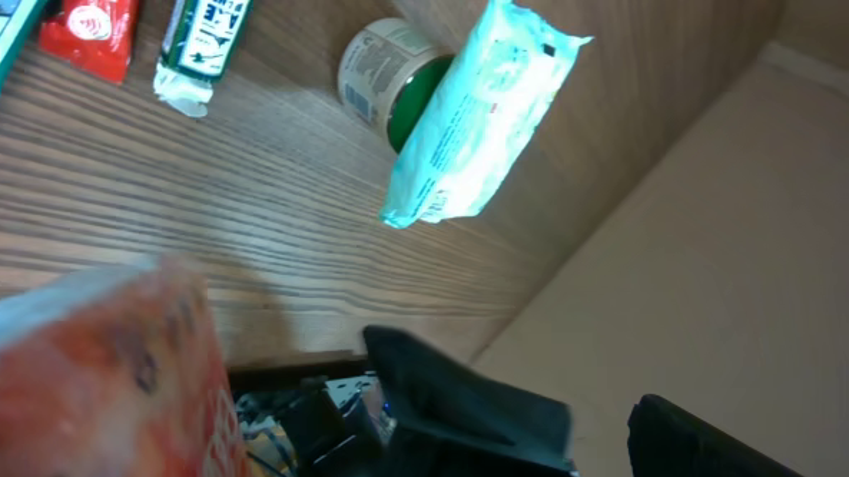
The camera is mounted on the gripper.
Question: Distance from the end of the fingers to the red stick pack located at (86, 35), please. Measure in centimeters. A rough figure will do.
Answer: Distance from the claw tips to the red stick pack located at (86, 35) is estimated at 20 cm.

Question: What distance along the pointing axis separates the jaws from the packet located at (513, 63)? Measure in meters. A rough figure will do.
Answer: The packet located at (513, 63) lies ahead of the gripper tips, along the gripper axis, by 0.16 m.

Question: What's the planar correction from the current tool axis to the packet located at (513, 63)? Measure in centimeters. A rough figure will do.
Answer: Aligning the claw with the packet located at (513, 63) in the end effector's frame takes 6 cm right and 6 cm up.

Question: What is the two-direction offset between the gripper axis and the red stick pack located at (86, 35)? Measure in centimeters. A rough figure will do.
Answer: In the gripper's frame, pointing the fingers straight at the red stick pack located at (86, 35) calls for a shift of 12 cm left and 7 cm up.

